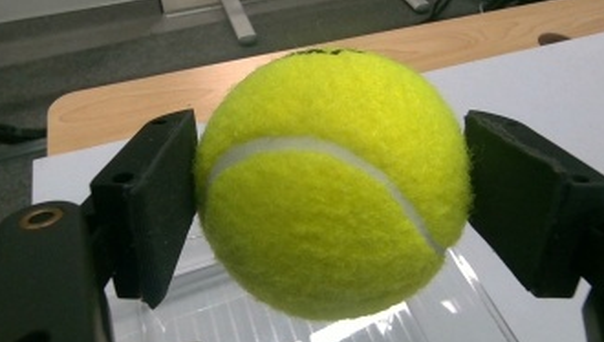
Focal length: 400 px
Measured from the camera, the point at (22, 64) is 139.9 cm away.
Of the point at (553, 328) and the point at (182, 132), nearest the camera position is the point at (182, 132).
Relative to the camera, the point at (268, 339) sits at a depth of 21.5 cm.
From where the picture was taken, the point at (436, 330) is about 22.6 cm away.
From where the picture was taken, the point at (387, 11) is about 174.7 cm away.
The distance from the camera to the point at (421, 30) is 47.2 cm.
